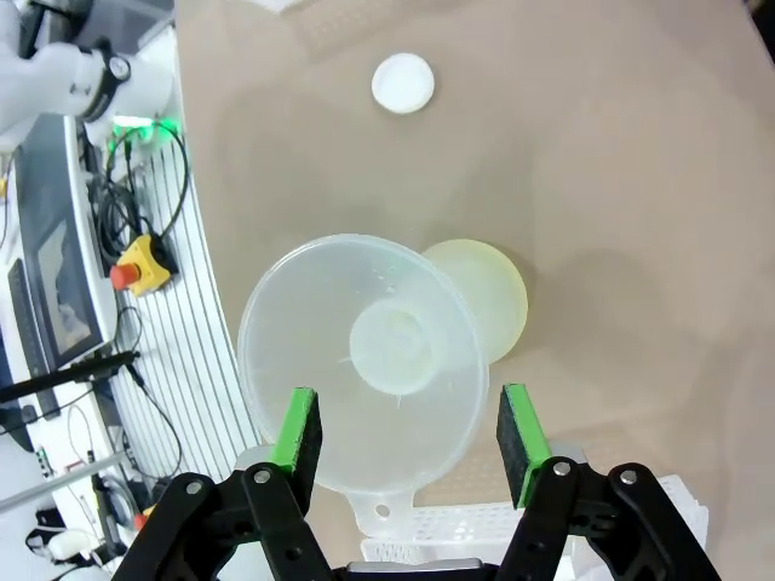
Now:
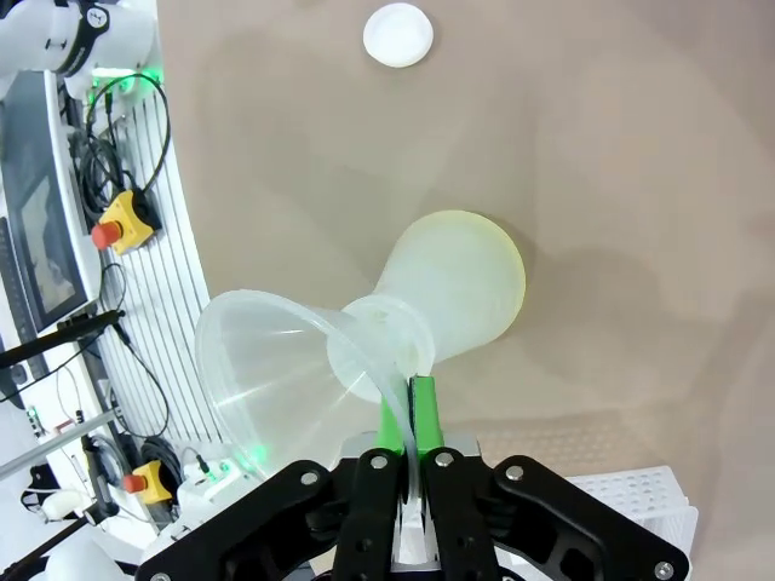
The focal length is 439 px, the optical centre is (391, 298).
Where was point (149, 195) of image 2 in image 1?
[166, 241]
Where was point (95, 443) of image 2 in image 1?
[105, 483]
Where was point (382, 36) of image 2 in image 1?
[388, 86]
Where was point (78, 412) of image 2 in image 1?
[89, 452]
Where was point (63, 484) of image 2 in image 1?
[70, 524]
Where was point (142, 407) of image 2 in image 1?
[154, 448]
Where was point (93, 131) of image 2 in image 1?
[112, 177]
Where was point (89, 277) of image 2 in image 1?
[105, 319]
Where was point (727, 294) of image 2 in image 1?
[717, 302]
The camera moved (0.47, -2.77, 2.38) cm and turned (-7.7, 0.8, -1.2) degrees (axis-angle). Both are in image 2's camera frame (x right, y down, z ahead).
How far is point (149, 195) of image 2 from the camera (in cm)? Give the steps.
Same point in image 1: (166, 241)
Lens distortion: too large to triangulate
Depth ≈ 61.8 cm
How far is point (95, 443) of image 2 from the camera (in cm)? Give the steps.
Same point in image 1: (105, 483)
Lens distortion: too large to triangulate
Depth ≈ 77.6 cm
